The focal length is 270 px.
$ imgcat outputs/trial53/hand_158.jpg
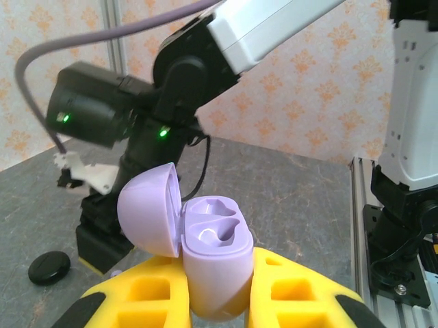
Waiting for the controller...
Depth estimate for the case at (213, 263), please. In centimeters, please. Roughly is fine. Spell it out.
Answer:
Seven centimetres.
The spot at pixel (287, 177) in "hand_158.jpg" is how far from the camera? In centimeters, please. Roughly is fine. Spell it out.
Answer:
Sixty centimetres.
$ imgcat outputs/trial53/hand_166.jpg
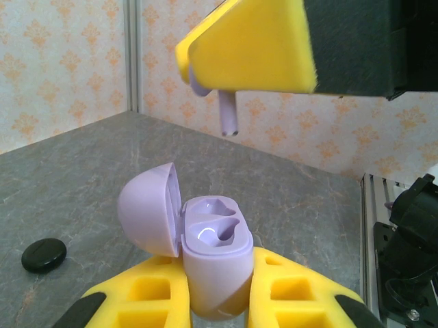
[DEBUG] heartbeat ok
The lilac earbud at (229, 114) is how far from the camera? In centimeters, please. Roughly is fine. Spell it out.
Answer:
Ten centimetres.
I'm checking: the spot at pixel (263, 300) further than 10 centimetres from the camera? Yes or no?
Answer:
No.
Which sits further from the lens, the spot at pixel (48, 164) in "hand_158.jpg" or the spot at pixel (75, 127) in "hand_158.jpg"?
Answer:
The spot at pixel (48, 164) in "hand_158.jpg".
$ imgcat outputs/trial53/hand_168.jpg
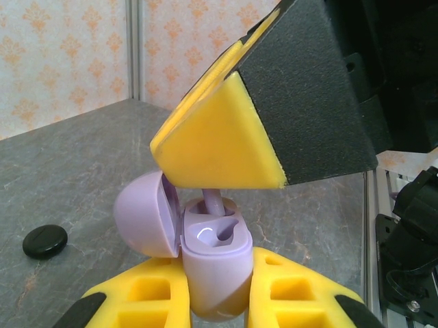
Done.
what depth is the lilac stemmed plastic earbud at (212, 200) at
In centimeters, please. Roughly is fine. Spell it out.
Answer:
Nine centimetres.
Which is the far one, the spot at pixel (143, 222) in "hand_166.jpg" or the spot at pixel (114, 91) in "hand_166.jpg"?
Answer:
The spot at pixel (114, 91) in "hand_166.jpg".
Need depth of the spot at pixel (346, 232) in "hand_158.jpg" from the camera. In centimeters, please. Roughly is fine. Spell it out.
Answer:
Forty-six centimetres.
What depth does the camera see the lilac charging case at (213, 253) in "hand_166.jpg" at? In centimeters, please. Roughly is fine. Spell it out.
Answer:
Seven centimetres.
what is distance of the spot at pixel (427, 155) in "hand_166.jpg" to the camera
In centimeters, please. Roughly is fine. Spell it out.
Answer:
Sixty-one centimetres.
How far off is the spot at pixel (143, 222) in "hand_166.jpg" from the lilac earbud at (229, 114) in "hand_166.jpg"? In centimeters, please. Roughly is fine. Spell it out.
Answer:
Five centimetres.
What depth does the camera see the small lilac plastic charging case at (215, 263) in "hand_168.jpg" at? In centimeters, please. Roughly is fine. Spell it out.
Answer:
Seven centimetres.
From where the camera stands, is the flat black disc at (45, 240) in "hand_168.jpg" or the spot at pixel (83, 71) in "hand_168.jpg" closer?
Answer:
The flat black disc at (45, 240) in "hand_168.jpg".
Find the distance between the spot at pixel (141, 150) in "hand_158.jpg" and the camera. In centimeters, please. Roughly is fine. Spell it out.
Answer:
Twenty-six centimetres.
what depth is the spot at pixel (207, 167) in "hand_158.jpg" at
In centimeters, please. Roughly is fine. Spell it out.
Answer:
Sixty-three centimetres.
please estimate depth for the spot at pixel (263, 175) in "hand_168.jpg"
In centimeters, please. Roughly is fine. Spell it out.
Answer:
Eight centimetres.
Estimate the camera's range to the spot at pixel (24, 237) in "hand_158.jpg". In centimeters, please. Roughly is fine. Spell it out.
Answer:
Forty-two centimetres.
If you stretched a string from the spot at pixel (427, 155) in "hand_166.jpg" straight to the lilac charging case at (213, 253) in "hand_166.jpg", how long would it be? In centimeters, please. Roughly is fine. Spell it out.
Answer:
Seventy-three centimetres.
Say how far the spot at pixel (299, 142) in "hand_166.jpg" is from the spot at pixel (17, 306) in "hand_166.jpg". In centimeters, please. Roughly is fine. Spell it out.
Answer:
Sixty-six centimetres.
